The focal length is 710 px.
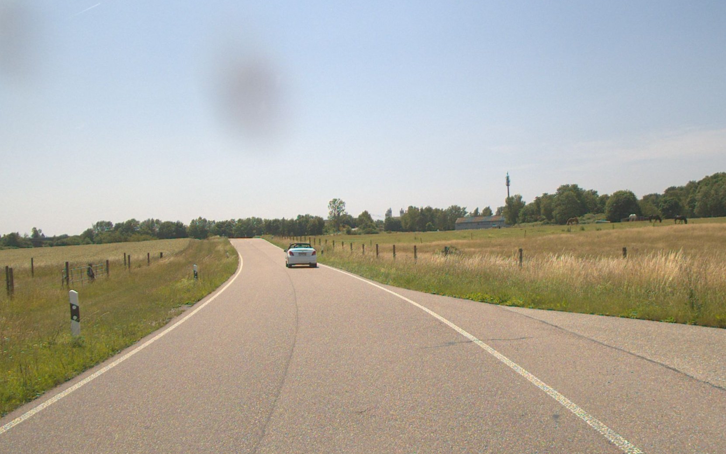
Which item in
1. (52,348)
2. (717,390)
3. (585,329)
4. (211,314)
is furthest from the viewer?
(211,314)

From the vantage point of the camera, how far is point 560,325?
41.9ft

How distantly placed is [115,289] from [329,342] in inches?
1090

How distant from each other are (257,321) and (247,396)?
24.6ft

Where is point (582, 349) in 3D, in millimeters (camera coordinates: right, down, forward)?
(3059, 1630, 9764)

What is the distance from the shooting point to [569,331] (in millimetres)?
11813

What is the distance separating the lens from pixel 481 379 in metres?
7.69

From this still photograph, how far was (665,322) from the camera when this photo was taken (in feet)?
41.0

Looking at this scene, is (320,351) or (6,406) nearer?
(6,406)

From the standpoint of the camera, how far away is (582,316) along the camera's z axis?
46.0ft

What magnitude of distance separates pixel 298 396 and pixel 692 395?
3.93 meters

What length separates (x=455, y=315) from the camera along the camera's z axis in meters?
14.4

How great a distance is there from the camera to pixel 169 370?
940 cm

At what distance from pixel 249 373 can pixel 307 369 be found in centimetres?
70

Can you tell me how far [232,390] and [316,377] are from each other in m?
0.93

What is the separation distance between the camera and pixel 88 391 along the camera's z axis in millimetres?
8353

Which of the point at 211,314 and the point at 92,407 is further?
the point at 211,314

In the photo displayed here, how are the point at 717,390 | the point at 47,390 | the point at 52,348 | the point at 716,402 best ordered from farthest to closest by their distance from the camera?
the point at 52,348, the point at 47,390, the point at 717,390, the point at 716,402

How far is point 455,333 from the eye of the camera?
1155cm

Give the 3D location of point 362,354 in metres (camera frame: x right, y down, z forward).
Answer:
(-0.01, 1.66, 9.63)

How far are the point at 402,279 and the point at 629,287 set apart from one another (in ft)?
34.8

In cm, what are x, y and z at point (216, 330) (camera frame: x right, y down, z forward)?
(-285, 192, 1378)

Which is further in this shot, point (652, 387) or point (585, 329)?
point (585, 329)
